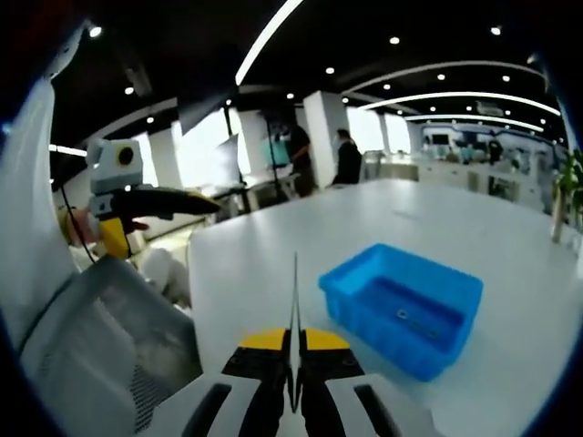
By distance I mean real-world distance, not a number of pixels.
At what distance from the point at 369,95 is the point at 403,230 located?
4902 mm

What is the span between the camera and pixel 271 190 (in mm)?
2640

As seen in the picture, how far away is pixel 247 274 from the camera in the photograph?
35.2 cm

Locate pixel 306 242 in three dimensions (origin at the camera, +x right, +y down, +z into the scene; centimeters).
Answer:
(3.0, 1.7, 44.0)

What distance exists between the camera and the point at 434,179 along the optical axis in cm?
199.6

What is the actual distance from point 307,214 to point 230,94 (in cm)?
59.5

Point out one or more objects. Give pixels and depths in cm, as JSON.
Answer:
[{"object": "tweezers", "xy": [294, 291], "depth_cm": 28.4}]

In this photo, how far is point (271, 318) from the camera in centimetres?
23.9

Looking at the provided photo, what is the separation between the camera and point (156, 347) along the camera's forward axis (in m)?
0.162

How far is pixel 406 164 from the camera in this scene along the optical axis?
8.483 feet

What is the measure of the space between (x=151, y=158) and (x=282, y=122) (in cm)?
304.8

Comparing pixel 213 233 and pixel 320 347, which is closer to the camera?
pixel 320 347

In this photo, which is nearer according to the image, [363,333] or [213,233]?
[363,333]

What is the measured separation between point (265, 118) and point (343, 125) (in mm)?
2716

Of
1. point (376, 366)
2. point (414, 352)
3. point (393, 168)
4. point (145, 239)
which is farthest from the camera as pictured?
point (145, 239)

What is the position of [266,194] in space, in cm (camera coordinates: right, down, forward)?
(-39.0, -59.0, 273.7)

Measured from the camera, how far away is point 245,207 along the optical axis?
101.5 centimetres

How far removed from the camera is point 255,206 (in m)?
2.932
